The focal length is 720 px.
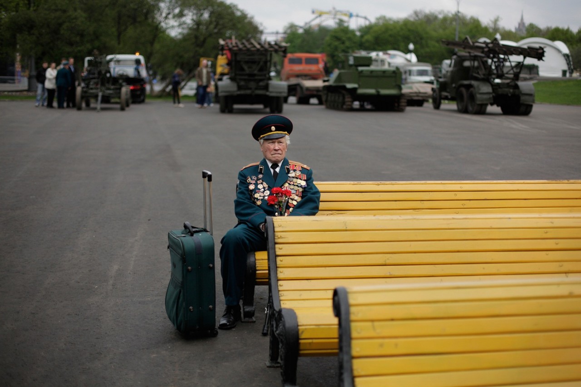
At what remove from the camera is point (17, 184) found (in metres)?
11.3

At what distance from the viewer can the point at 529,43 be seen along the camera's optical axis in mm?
51000

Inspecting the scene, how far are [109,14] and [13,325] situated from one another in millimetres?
43364

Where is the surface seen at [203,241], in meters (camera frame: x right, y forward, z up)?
(-0.61, 5.06, -0.34)

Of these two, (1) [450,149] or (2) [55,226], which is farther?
(1) [450,149]

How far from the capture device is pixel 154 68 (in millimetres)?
48750

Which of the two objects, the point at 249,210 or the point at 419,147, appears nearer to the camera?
the point at 249,210

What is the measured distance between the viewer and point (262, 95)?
2828 centimetres

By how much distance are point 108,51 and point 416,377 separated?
137 feet

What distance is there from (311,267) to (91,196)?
6.66 m

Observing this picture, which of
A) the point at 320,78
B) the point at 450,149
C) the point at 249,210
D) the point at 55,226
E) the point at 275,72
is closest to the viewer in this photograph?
the point at 249,210

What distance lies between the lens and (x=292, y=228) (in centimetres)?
444

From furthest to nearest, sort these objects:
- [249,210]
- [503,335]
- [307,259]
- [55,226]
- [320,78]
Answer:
[320,78] > [55,226] > [249,210] > [307,259] > [503,335]

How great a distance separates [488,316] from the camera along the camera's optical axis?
3029mm

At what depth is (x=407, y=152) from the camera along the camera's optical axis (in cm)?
1573

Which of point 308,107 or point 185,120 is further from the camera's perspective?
point 308,107

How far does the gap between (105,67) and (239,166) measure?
17.8 metres

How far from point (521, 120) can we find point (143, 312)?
70.5ft

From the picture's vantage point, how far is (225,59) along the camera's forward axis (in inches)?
1447

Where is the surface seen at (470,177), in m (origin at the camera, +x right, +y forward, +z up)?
(3.08, 12.27, 0.27)

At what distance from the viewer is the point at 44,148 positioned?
15.8 meters

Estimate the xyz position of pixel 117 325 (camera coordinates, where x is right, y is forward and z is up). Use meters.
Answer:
(-1.28, 5.32, -0.97)

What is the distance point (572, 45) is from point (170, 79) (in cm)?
2553
